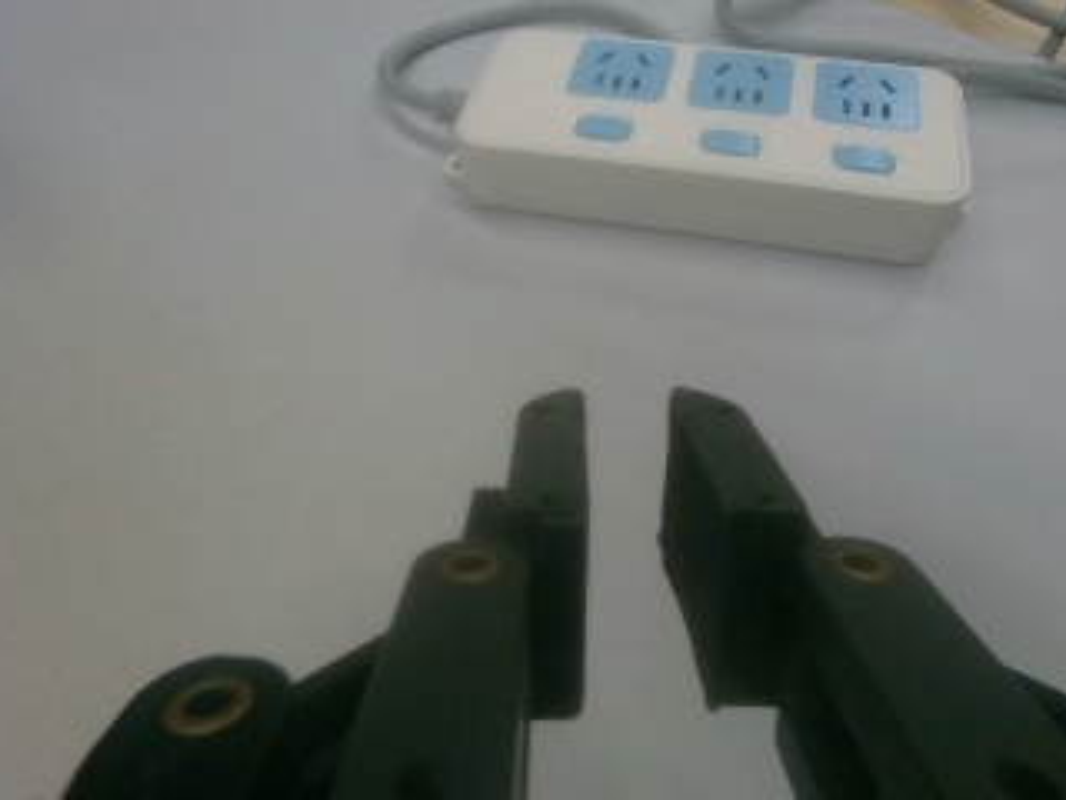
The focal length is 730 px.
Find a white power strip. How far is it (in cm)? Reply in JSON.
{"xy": [791, 151], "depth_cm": 23.0}
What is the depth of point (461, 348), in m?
0.23
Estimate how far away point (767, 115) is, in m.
0.24
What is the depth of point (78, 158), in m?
0.29
